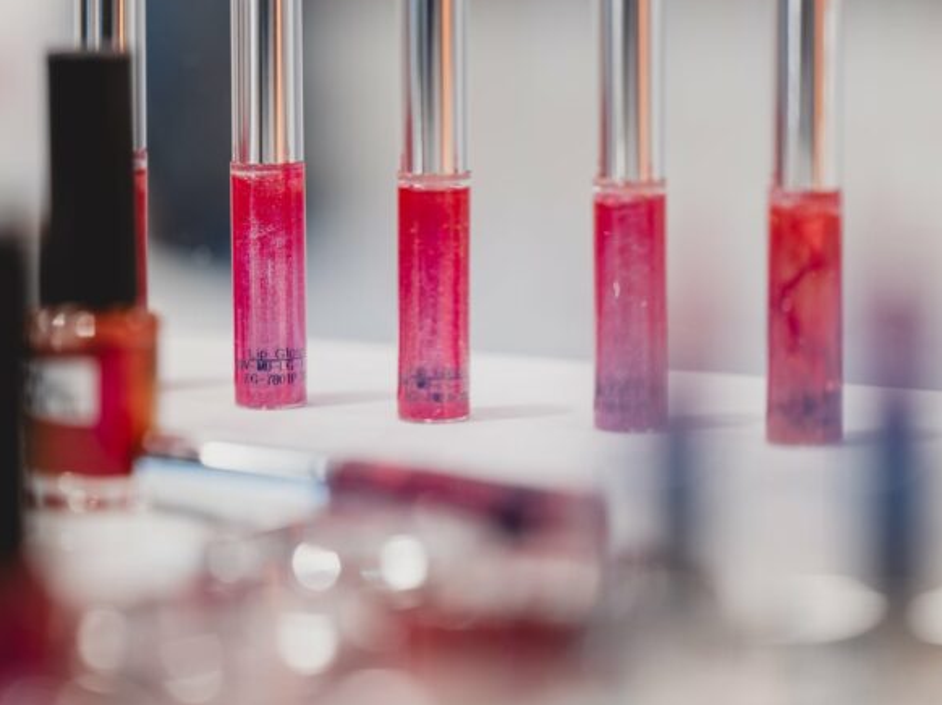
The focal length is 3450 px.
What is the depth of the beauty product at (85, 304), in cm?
63.9
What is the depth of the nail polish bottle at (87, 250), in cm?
63.9
